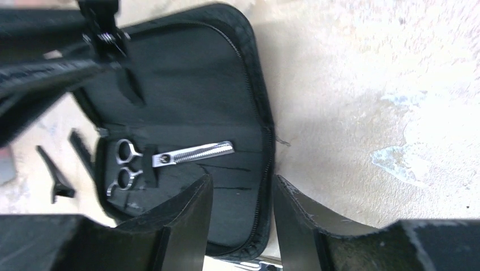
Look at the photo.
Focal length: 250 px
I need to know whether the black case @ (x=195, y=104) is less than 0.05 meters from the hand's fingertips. No.
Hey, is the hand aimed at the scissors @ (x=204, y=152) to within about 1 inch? No.
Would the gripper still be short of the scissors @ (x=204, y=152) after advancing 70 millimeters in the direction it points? No.
